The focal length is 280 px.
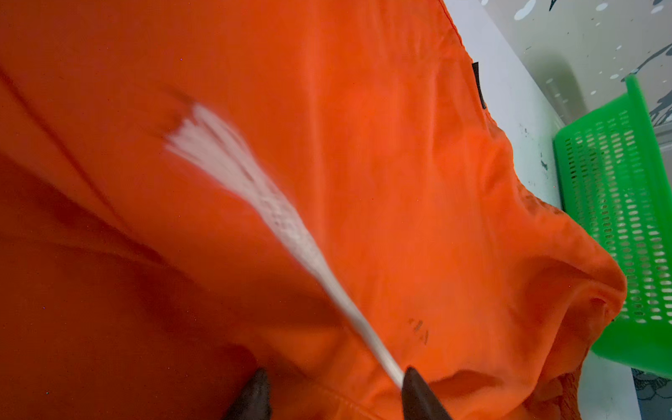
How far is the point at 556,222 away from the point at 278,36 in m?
0.264

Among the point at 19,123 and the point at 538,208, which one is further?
the point at 538,208

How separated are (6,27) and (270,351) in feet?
0.344

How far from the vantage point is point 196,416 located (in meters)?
0.079

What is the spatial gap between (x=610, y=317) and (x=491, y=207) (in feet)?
0.467

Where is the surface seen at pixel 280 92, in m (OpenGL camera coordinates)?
(-0.021, 0.041, -0.106)

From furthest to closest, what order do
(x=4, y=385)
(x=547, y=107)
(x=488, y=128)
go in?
1. (x=547, y=107)
2. (x=488, y=128)
3. (x=4, y=385)

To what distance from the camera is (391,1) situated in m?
0.181

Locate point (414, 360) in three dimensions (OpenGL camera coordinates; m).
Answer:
(0.037, -0.067, -0.133)

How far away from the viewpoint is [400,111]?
0.161 metres

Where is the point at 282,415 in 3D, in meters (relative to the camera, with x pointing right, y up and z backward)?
(-0.018, -0.065, -0.093)

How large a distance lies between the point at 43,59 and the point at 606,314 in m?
0.364

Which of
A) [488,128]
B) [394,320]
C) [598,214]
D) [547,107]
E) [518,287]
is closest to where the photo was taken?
[394,320]

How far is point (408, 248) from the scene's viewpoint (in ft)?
0.461

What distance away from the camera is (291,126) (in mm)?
106

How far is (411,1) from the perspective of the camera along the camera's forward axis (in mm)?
202

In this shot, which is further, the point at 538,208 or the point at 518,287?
the point at 538,208

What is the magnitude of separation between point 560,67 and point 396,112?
50.1 cm

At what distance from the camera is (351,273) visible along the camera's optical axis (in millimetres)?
119

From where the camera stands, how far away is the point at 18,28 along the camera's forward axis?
0.065 m

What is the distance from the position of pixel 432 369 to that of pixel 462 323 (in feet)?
0.112

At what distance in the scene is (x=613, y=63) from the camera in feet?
1.548

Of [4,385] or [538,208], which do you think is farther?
[538,208]
